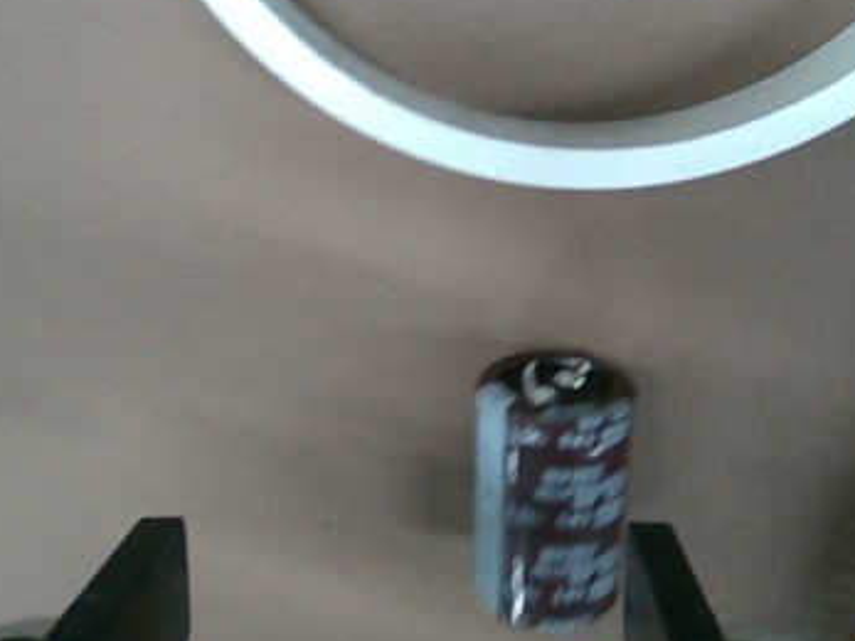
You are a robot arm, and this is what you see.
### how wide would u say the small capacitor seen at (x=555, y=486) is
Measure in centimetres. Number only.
2.9

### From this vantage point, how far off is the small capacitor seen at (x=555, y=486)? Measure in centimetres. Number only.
17.5

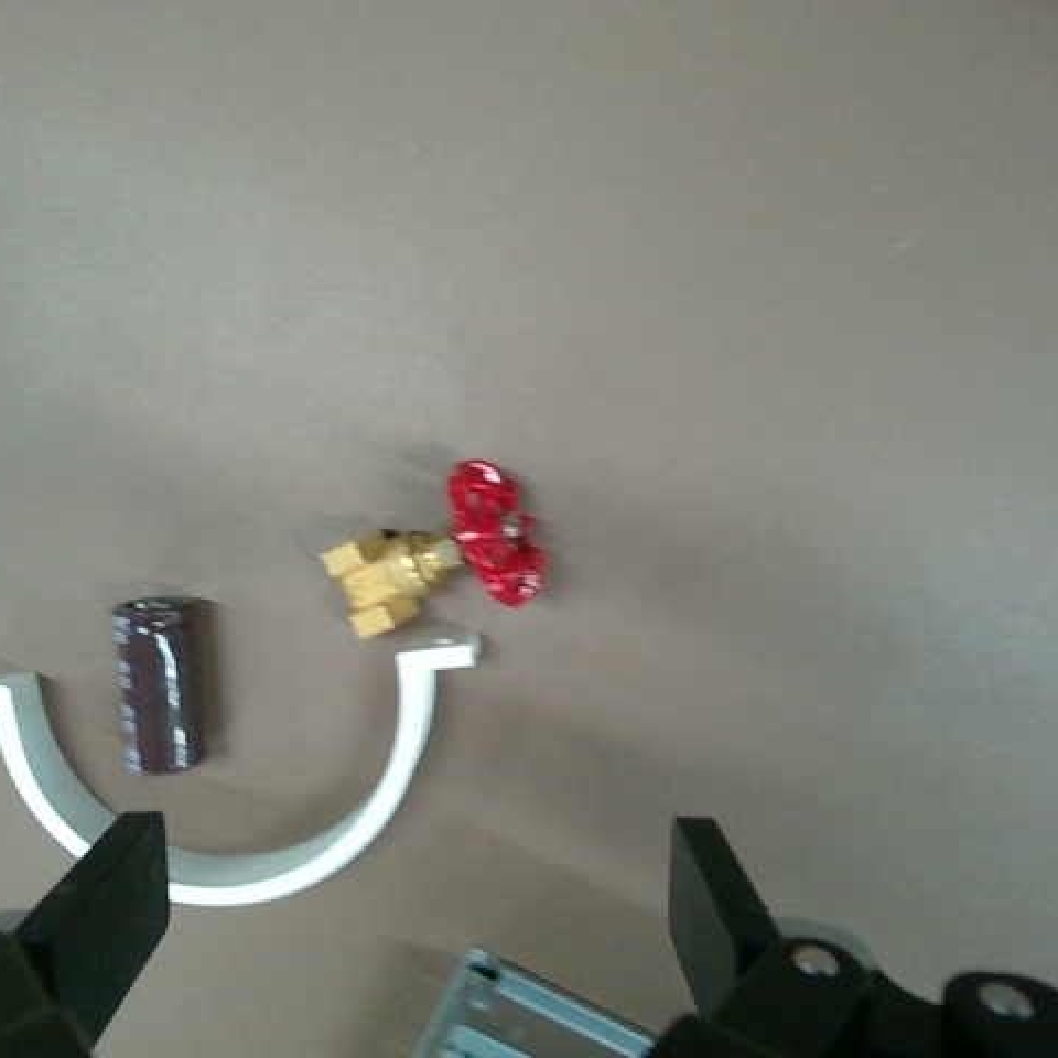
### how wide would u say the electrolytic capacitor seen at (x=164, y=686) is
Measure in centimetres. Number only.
2.7

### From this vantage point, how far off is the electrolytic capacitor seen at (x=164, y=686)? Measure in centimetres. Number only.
30.6

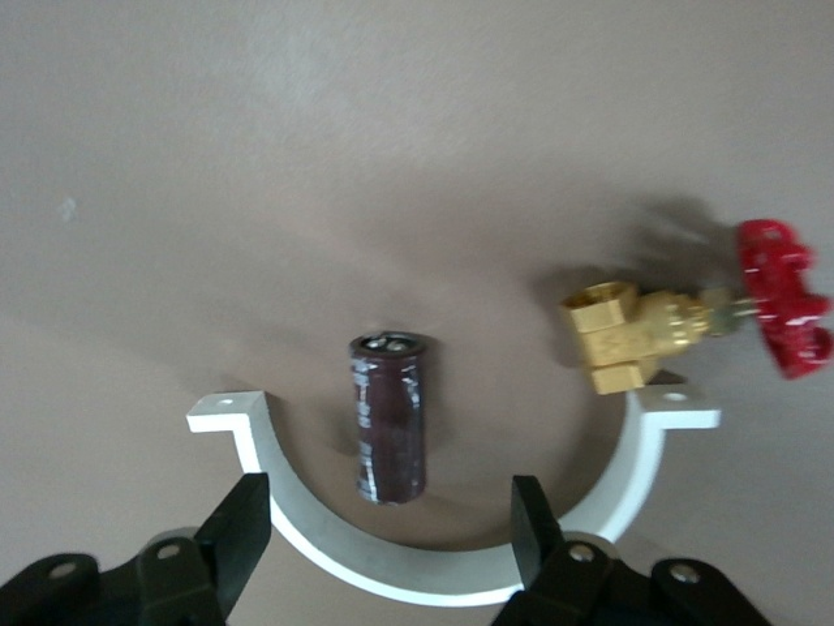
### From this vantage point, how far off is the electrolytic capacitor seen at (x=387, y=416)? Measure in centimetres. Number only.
18.5

